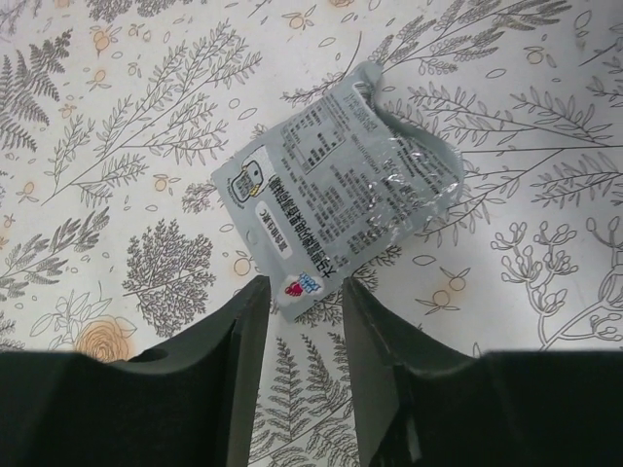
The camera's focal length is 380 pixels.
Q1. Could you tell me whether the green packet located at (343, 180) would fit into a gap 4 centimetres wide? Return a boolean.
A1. False

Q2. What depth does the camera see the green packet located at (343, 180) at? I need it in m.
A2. The camera is 0.17 metres from the green packet located at (343, 180).

